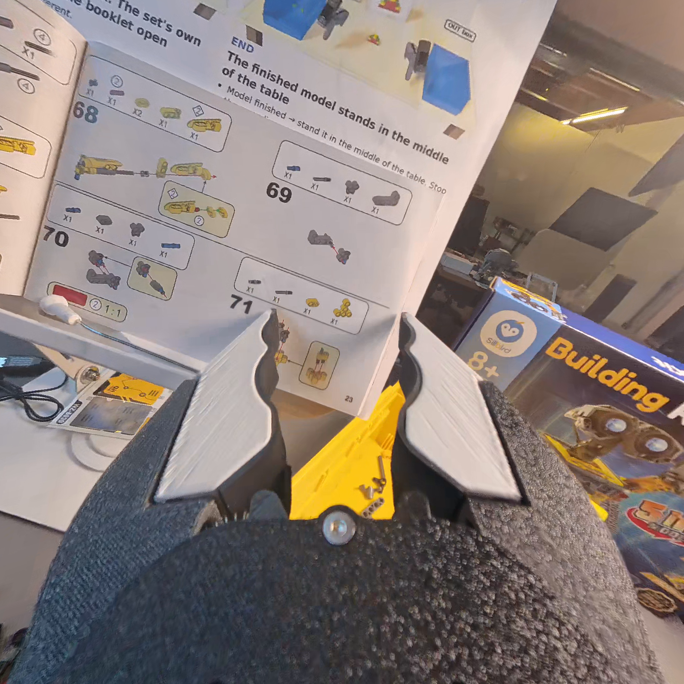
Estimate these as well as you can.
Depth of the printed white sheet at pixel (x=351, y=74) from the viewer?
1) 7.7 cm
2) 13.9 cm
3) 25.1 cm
2) 13.9 cm
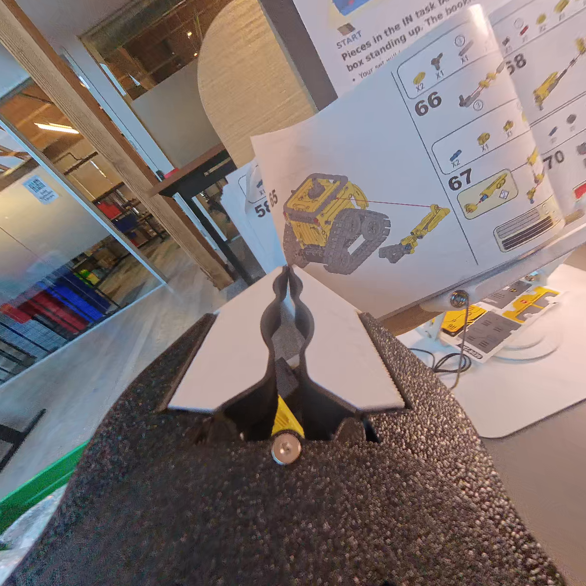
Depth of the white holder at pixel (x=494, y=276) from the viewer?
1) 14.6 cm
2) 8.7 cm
1) 14.6 cm
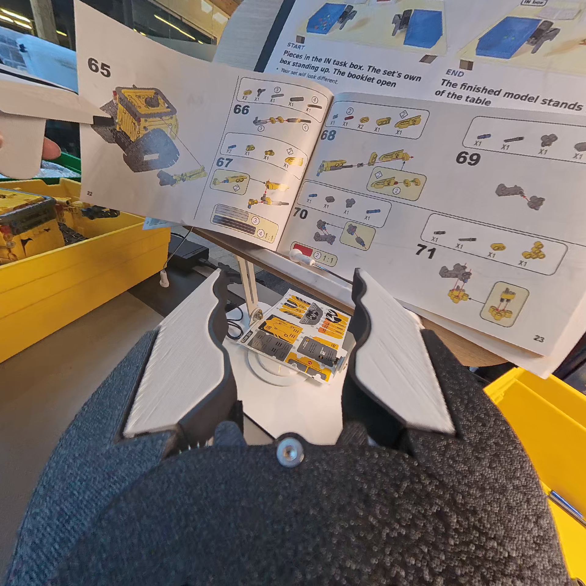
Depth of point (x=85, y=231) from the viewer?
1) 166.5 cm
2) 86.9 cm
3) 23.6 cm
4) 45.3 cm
4) 45.3 cm
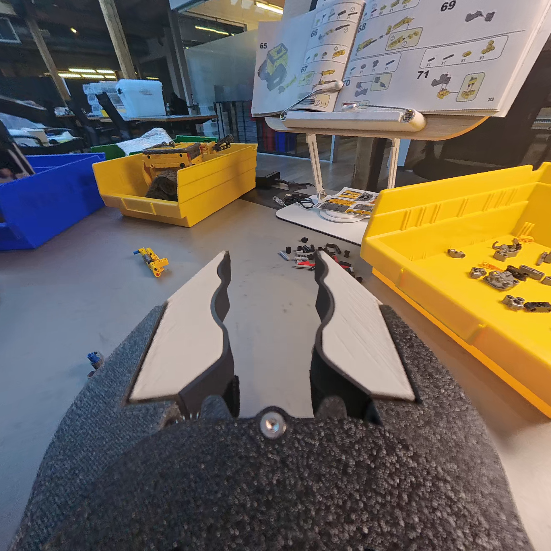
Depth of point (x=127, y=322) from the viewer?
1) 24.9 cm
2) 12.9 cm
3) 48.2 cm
1) 24.9 cm
